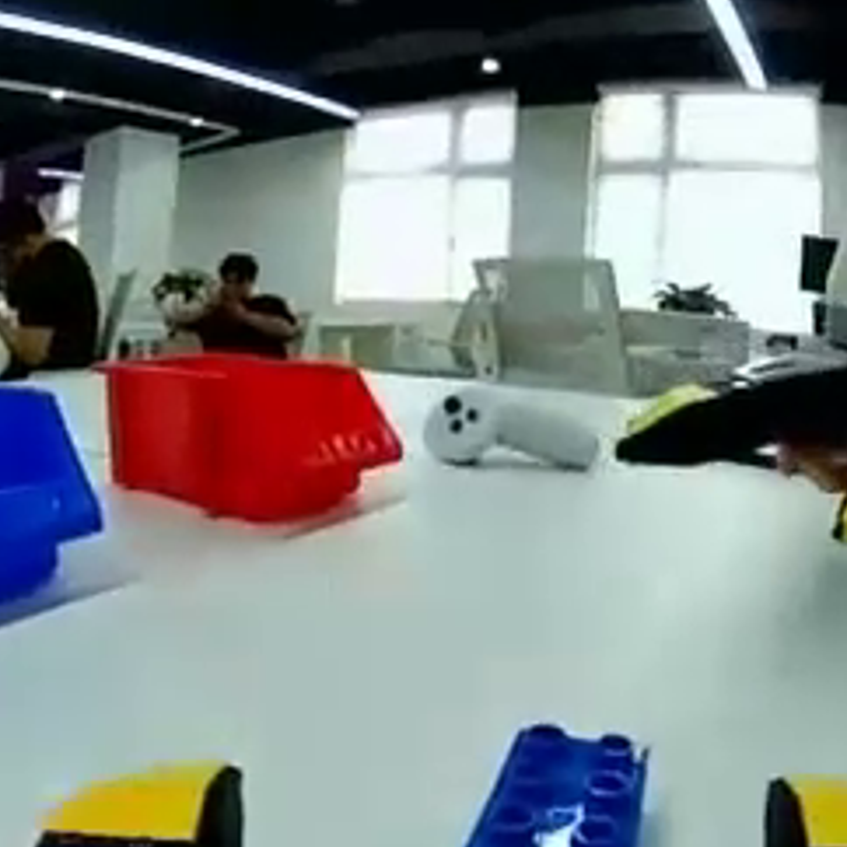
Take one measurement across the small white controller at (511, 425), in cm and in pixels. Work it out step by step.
Real span ≈ 12.5 cm
Edge pixels: (425, 421), (589, 430)
Apparent span = √((589 − 425)² + (430 − 421)²) = 164 px
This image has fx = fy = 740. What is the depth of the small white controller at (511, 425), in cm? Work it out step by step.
Depth = focal length × real span / apparent span = 740 × 12.5 / 164 = 56.4 cm
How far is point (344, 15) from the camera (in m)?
3.957
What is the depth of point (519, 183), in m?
5.177
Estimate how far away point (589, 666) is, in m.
0.245
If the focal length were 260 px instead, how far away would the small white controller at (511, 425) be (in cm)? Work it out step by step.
Depth = focal length × real span / apparent span = 260 × 12.5 / 164 = 19.8 cm
